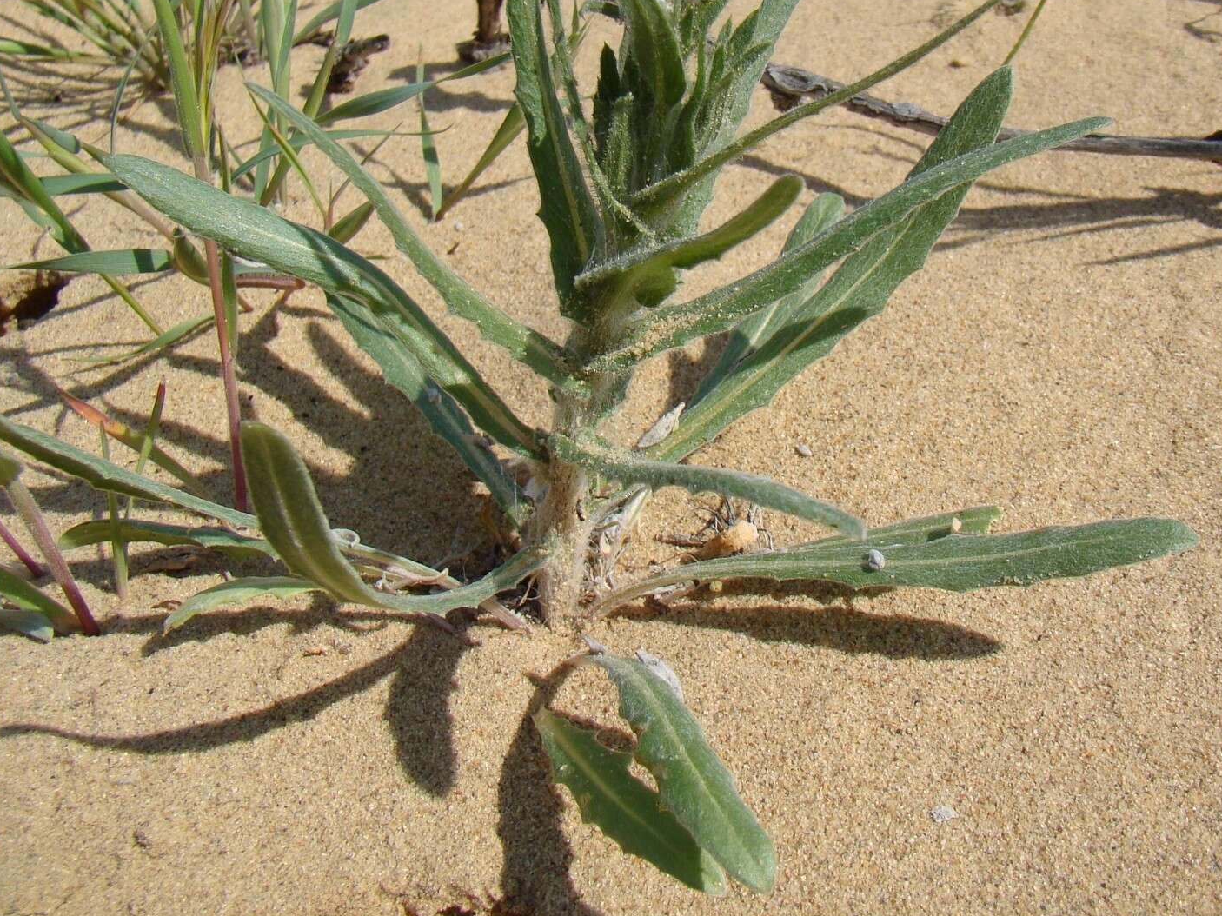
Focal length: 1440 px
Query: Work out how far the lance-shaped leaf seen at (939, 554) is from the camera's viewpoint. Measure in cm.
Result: 25.5 cm from the camera.
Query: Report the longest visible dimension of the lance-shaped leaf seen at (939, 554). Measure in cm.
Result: I make the lance-shaped leaf seen at (939, 554) about 10.6 cm.
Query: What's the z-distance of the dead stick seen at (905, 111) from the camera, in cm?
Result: Approximately 35.2 cm.
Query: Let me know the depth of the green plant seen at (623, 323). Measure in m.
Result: It's roughly 0.251 m from the lens.
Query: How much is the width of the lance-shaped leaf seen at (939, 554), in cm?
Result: Close to 1.0 cm.
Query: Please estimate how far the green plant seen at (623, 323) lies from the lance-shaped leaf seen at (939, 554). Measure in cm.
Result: ~6.9 cm
